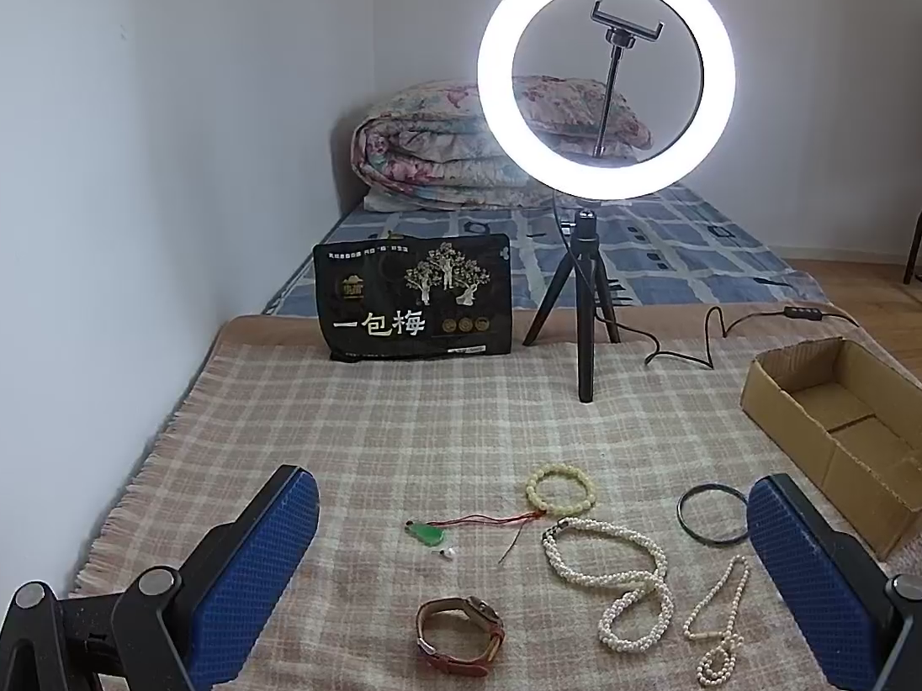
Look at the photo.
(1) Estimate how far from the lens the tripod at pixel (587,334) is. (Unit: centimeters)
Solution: Roughly 57.3 cm.
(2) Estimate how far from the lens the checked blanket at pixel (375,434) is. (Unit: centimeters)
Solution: Roughly 50.0 cm.
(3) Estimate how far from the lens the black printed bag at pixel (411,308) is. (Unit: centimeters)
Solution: Roughly 60.6 cm.
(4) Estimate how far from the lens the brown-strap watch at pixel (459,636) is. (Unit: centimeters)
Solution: Roughly 31.1 cm.
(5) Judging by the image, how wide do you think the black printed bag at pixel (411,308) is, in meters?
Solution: Roughly 0.147 m.
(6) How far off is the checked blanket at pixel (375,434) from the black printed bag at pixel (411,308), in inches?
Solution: Roughly 6.6 in.
